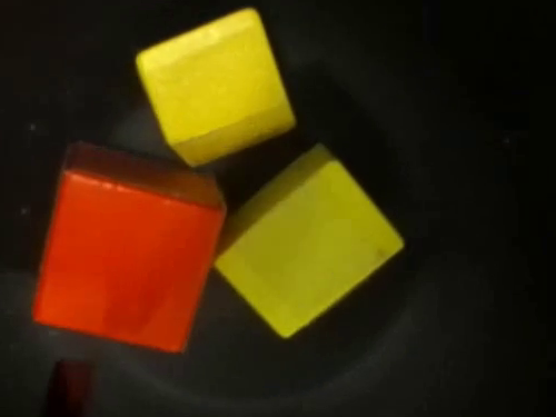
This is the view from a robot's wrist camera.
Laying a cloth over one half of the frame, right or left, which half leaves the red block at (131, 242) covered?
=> left
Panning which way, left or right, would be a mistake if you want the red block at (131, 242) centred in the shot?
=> right
